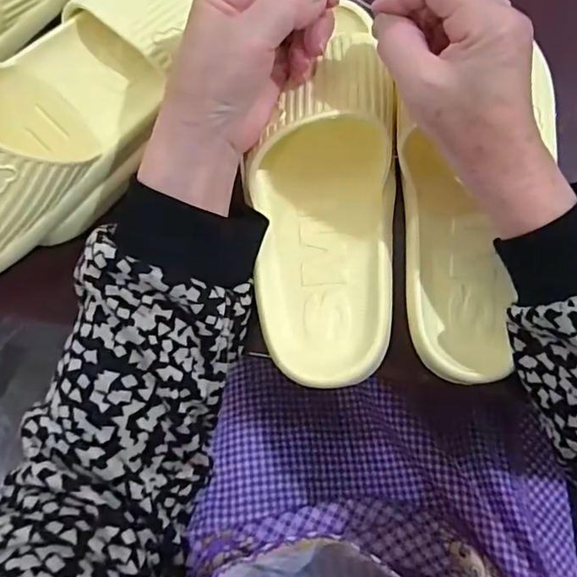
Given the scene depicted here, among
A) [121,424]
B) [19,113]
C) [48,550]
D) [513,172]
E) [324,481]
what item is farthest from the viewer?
[324,481]

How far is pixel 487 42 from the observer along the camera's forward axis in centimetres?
22.9

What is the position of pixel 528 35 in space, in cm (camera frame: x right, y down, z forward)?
(11.7, -12.3, 23.5)

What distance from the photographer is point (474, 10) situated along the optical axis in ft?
0.743

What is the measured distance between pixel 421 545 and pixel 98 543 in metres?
0.271

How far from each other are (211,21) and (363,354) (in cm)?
20.6

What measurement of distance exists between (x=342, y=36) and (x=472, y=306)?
7.52 inches

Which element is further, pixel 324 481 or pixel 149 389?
pixel 324 481

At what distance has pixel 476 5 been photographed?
226 millimetres

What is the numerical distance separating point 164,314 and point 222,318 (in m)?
0.032

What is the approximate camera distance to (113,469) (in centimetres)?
31.1

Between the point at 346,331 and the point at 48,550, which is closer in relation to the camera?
the point at 48,550

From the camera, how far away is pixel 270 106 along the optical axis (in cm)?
31.2

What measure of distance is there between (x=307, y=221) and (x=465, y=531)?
12.90 inches

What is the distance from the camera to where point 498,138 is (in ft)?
0.805

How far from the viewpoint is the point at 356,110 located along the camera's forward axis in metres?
0.293

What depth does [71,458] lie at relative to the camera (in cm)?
31.3

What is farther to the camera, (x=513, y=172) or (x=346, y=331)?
(x=346, y=331)

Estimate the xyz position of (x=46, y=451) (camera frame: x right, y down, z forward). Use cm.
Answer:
(-12.3, 8.1, 31.5)

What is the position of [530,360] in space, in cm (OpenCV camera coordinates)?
(13.9, 3.9, 30.2)

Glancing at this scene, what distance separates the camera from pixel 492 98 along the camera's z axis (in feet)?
0.776

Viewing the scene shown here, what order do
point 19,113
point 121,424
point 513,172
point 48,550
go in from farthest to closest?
point 19,113 > point 121,424 > point 48,550 > point 513,172

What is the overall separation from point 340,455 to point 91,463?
1.013 ft
